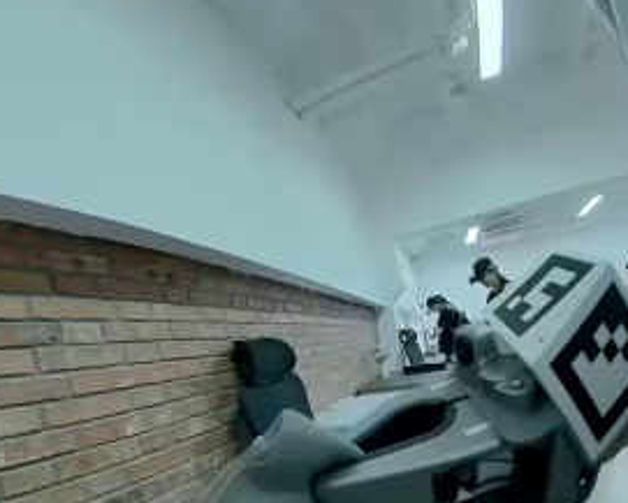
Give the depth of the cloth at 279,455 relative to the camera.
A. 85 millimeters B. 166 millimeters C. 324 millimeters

B

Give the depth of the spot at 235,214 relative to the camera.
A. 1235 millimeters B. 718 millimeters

A

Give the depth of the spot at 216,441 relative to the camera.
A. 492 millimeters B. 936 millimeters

B

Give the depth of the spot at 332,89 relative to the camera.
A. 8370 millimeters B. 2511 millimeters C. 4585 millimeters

B

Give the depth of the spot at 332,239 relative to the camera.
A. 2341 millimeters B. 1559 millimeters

A

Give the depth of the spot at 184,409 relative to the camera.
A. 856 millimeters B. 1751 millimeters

A

